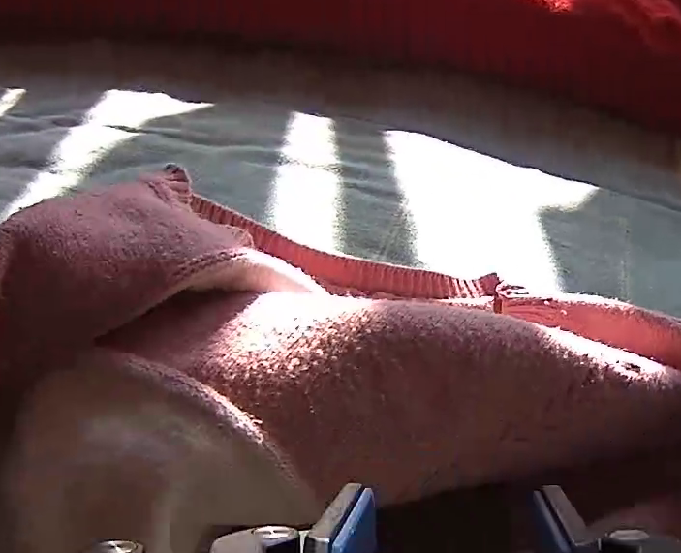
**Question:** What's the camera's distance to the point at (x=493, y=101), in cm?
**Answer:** 67.6 centimeters

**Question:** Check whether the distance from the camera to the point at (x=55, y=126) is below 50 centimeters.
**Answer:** no

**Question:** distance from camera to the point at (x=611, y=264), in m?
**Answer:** 0.468 meters

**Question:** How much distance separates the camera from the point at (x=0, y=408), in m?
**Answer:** 0.192 meters

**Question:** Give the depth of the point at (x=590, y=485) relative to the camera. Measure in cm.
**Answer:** 28.5 centimeters

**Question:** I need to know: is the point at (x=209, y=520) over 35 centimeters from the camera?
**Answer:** no

